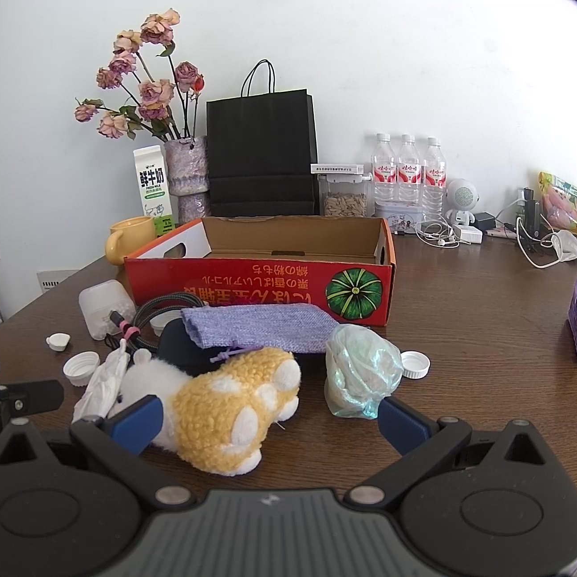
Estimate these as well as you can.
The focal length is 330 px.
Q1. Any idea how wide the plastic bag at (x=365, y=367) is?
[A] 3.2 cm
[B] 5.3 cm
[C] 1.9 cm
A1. [B] 5.3 cm

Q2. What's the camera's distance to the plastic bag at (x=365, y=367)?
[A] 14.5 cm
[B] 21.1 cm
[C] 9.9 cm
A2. [B] 21.1 cm

